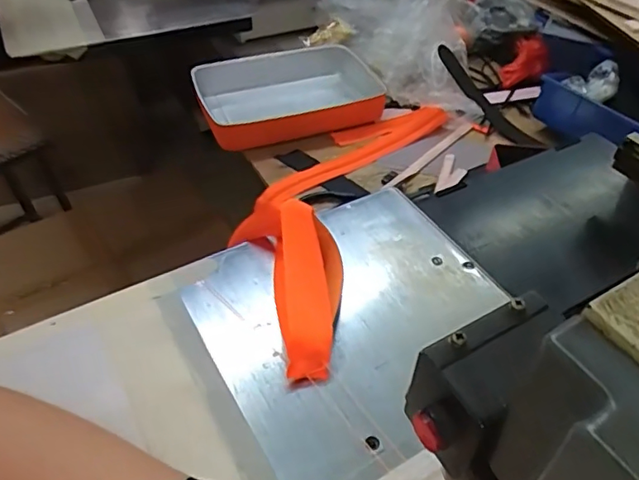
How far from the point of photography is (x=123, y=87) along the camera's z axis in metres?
1.421

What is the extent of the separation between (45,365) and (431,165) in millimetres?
518

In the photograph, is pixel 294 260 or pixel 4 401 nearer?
pixel 4 401

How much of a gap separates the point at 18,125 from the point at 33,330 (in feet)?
3.189

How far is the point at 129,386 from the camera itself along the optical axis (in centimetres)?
40.7

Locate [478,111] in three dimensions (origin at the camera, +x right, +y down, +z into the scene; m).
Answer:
(0.239, -0.192, 0.790)

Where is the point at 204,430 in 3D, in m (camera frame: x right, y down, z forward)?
(-0.079, 0.132, 0.381)

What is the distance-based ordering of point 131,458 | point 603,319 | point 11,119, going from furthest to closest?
point 11,119
point 131,458
point 603,319

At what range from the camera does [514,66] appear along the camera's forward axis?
871 millimetres

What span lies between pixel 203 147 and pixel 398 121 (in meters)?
0.952

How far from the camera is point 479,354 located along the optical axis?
0.714 feet

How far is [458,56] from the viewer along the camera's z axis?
83.4 centimetres

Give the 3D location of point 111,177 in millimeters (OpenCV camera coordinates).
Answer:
(-611, -186, 1621)

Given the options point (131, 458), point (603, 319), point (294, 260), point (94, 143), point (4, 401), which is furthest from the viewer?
point (94, 143)

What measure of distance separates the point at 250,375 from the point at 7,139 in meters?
1.117

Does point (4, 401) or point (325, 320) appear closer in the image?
point (4, 401)

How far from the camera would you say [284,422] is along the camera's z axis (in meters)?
0.386

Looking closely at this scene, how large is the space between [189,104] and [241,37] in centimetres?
52.5

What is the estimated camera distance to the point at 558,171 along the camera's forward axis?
592mm

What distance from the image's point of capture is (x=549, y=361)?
6.28 inches

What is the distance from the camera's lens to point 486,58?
980 millimetres

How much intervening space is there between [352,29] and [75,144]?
91.2 cm

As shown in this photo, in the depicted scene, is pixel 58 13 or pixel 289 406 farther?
pixel 58 13
